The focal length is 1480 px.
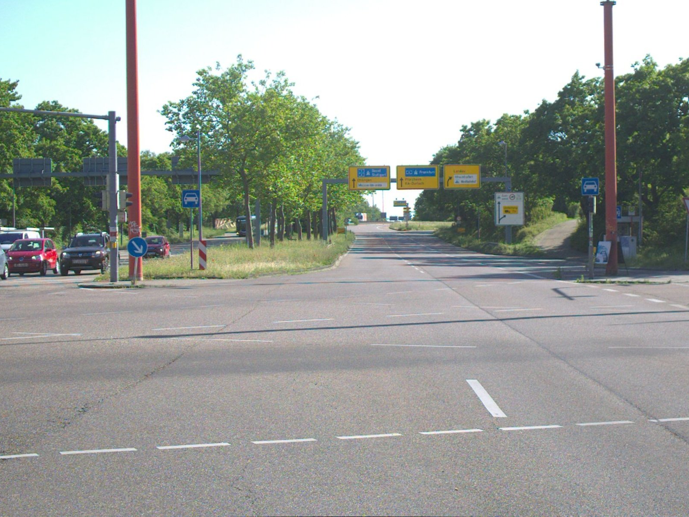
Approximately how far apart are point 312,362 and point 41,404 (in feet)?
15.9

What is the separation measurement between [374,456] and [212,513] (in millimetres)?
2301

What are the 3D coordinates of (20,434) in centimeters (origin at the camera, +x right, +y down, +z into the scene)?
(-254, 137, 1158)

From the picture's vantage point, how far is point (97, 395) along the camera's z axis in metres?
14.2

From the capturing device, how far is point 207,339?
21.2 m

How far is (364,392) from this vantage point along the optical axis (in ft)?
47.2

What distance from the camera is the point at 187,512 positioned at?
8442 millimetres

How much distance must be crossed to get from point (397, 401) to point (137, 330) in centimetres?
1002

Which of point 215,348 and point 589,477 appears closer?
point 589,477

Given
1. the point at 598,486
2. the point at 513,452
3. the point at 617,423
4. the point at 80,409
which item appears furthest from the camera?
the point at 80,409

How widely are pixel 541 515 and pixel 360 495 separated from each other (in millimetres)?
1174

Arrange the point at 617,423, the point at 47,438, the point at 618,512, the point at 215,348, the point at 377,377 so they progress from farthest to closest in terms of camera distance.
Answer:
the point at 215,348 > the point at 377,377 > the point at 617,423 > the point at 47,438 > the point at 618,512

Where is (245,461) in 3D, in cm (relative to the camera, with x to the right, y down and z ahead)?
(-69, 140, 1023)

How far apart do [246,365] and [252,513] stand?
883 centimetres

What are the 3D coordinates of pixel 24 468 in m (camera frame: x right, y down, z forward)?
(-2.14, 1.39, 9.88)

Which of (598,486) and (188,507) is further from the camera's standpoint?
(598,486)

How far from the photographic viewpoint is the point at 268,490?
29.9 ft

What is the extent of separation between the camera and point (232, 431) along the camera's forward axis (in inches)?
461

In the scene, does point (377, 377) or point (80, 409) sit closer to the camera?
point (80, 409)

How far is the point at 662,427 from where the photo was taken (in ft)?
39.8

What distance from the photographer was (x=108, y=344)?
67.3ft

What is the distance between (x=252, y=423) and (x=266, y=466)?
220cm

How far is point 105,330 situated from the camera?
76.5ft
